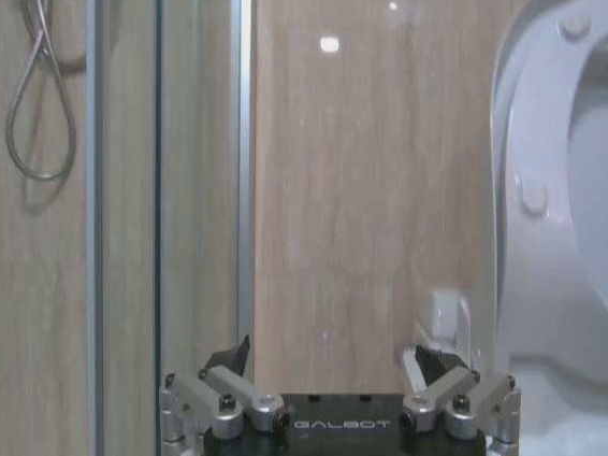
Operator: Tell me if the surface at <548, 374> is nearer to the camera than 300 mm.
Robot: No
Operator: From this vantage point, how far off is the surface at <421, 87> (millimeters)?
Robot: About 768 mm
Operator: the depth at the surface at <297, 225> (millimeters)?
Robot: About 772 mm
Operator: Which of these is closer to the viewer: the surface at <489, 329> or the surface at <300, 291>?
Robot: The surface at <489, 329>
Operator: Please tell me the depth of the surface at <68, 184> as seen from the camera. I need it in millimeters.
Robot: About 847 mm
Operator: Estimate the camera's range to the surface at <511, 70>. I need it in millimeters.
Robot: About 494 mm
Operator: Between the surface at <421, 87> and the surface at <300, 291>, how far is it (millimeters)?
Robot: About 434 mm
